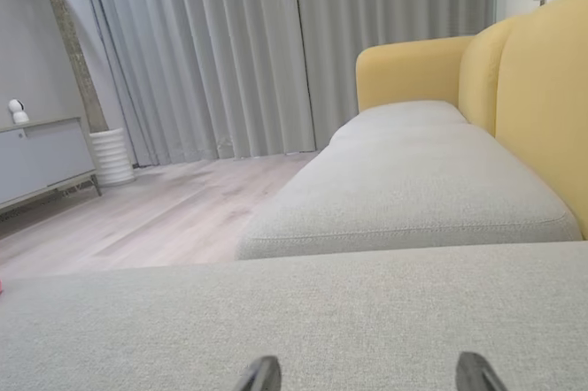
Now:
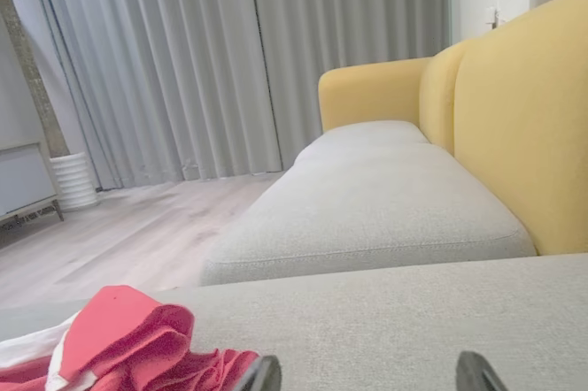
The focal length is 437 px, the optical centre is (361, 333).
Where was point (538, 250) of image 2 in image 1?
[585, 235]
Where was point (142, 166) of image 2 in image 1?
[178, 144]
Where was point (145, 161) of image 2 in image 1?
[181, 138]
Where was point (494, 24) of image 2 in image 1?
[542, 1]
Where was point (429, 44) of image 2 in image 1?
[471, 21]
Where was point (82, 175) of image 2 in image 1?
[120, 151]
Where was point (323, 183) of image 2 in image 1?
[361, 161]
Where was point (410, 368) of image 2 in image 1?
[460, 348]
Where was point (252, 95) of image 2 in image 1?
[289, 74]
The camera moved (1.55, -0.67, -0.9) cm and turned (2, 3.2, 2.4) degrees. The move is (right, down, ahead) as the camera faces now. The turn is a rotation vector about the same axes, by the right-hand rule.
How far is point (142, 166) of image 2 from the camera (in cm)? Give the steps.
Same point in image 1: (178, 144)
Lens distortion: small
With the camera's turn undone = (178, 144) rotated by (-2, -3.2, -2.4) degrees = (144, 166)
Parallax in x = 144 - 142 = 2 px, too small to triangulate
Estimated depth: about 382.4 cm
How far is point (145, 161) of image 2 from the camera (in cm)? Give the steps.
Same point in image 1: (181, 138)
Lens distortion: small
With the camera's turn undone = (181, 138) rotated by (-2, -3.2, -2.4) degrees = (147, 160)
Parallax in x = 147 - 145 = 2 px, too small to triangulate
Estimated depth: about 380.1 cm
